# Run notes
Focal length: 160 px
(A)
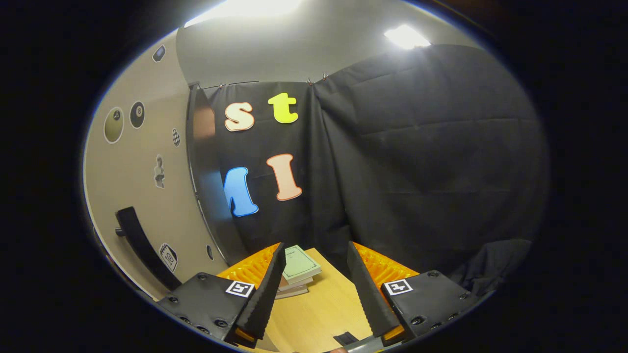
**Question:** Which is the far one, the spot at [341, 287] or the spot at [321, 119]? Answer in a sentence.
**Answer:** Of the spot at [341, 287] and the spot at [321, 119], the one farther from the camera is the spot at [321, 119].

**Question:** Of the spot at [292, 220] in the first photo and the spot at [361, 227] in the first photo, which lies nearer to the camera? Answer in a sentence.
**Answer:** Of the two, the spot at [292, 220] in the first photo and the spot at [361, 227] in the first photo, the one nearest the camera is the spot at [361, 227] in the first photo.

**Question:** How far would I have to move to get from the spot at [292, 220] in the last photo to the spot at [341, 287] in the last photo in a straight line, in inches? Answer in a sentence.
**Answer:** Measured point to point, the spot at [292, 220] in the last photo and the spot at [341, 287] in the last photo are 21.2 in apart.

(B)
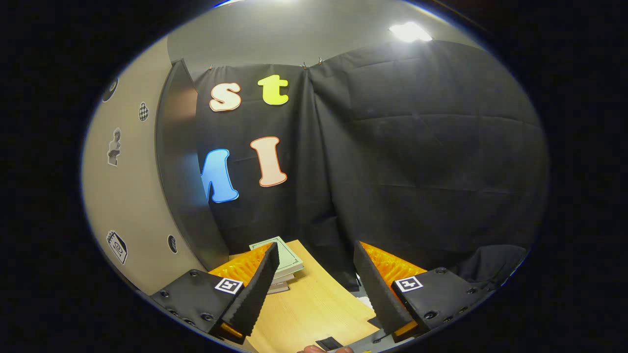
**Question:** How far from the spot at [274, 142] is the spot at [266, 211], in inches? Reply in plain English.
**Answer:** Straight-line distance, the spot at [266, 211] to the spot at [274, 142]: 17.3 in.

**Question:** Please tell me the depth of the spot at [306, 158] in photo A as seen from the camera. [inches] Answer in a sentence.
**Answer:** The spot at [306, 158] in photo A has a depth from the camera of 39.6 in.

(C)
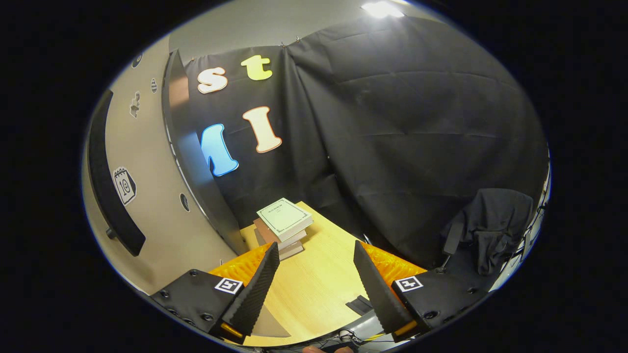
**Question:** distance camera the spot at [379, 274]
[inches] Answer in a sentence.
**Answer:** The spot at [379, 274] appears at a camera distance of 3.3 in.

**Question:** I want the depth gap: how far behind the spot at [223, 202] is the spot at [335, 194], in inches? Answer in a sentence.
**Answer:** The depth of the spot at [335, 194] minus the depth of the spot at [223, 202] comes out to 15.7 in.

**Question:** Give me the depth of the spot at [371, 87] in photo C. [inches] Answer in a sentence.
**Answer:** Seen from the camera, the spot at [371, 87] in photo C lies at a depth of 22.3 in.

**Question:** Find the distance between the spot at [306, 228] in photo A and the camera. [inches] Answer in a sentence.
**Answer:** Relative to the camera, the spot at [306, 228] in photo A sits at a depth of 37.9 in.

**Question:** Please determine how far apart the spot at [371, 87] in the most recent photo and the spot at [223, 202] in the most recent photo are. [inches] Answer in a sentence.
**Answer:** Measured point to point, the spot at [371, 87] in the most recent photo and the spot at [223, 202] in the most recent photo are 33.8 in apart.

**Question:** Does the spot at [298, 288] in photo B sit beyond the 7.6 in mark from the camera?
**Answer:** Yes.

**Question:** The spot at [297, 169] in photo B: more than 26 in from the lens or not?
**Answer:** Yes.

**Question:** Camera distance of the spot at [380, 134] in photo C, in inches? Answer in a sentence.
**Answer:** The spot at [380, 134] in photo C lies at roughly 24.8 in from the camera.

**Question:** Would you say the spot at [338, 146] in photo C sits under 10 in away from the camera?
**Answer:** No.

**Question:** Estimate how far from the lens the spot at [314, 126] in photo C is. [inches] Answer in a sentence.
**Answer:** The z-distance from the camera to the spot at [314, 126] in photo C is 34.2 in.

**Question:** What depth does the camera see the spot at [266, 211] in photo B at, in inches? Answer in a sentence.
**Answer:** The spot at [266, 211] in photo B appears at a camera distance of 32.8 in.

